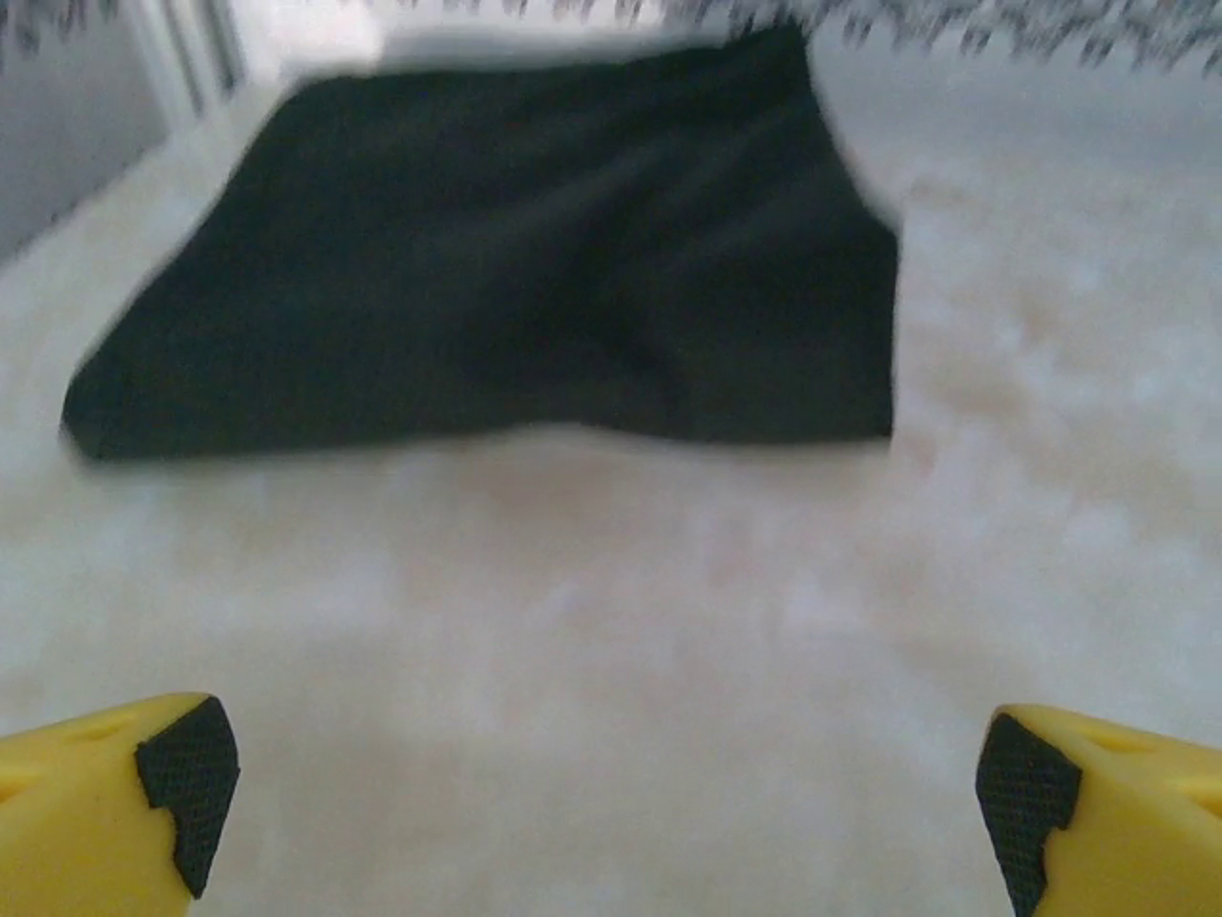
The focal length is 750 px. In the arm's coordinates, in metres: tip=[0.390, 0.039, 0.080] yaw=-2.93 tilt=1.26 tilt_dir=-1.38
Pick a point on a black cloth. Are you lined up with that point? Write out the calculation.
Black cloth: at (634, 247)
Spot straight below the gripper: (579, 903)
Gap right in the picture ~ 0.009 m
Gap up in the picture ~ 0.162 m
Picture right, in the arm's axes = (cos(yaw), sin(yaw)) = (cos(-2.93), sin(-2.93)) = (-0.978, -0.210)
Picture up, in the arm's axes = (-sin(yaw), cos(yaw)) = (0.210, -0.978)
Move = gap right * picture right + gap up * picture up = 0.009 * (-0.978, -0.210) + 0.162 * (0.210, -0.978) = (0.025, -0.160) m
Target = tip + move = (0.390, 0.039) + (0.025, -0.160) = (0.415, -0.121) m
Length of the move = sqrt(0.025**2 + (-0.160)**2) = 0.162 m
Lined up (within 0.02 m)? 0.162 >= 0.02, so no
